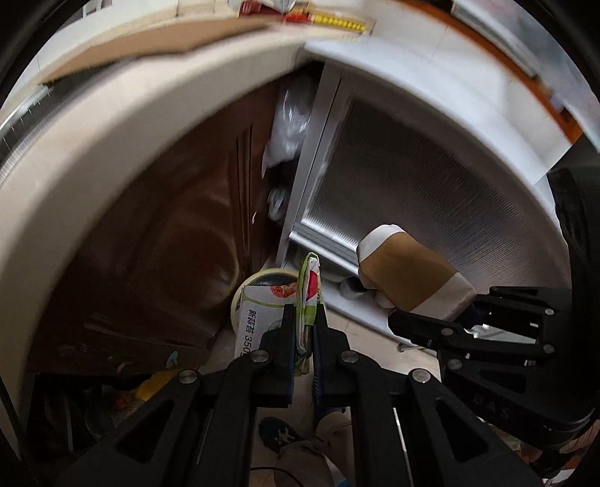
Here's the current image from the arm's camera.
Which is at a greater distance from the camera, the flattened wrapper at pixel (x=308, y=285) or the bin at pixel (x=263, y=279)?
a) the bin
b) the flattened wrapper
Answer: a
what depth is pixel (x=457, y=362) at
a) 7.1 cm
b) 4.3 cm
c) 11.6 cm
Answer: a
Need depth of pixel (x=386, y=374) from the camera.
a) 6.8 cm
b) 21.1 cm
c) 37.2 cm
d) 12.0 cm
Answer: a
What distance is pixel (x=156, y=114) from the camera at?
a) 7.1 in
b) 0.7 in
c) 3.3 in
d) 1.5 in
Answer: c
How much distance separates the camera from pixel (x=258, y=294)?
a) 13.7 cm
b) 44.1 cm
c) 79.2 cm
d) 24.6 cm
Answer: a
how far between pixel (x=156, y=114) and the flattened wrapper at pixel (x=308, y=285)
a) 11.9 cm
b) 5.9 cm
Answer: a
